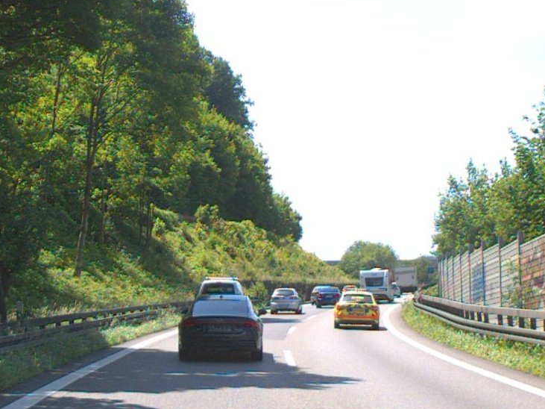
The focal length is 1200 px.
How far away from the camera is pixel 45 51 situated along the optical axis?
110 ft

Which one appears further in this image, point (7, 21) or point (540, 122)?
point (540, 122)

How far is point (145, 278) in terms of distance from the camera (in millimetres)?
71531

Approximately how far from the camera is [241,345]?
2530cm

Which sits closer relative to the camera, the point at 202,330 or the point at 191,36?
the point at 202,330

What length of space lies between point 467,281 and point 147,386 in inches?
1320

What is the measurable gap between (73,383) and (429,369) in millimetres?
8816

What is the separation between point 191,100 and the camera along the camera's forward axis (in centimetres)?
6612

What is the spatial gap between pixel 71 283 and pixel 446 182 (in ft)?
69.5

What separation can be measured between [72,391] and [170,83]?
143 ft

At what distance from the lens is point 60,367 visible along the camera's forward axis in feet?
76.6

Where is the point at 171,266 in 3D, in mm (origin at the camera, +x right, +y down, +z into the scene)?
(-6682, 3872, 79039)

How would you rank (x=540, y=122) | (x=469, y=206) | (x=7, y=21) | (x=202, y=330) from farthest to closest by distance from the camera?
(x=469, y=206), (x=540, y=122), (x=7, y=21), (x=202, y=330)

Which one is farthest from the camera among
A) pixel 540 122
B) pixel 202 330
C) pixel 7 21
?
pixel 540 122

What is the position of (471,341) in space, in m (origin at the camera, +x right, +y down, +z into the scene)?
(5.57, 3.69, 34.24)

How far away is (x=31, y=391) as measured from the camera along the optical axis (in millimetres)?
17801

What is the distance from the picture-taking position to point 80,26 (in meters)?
29.5

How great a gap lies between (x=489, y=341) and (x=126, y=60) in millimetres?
37958

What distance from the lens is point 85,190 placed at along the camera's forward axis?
64.5 metres

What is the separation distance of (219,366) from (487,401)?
7573 millimetres

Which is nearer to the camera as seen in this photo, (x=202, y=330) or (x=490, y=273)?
(x=202, y=330)

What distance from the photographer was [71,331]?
29.2 metres

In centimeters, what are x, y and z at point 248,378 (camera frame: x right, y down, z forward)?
(-42, 291, 2116)
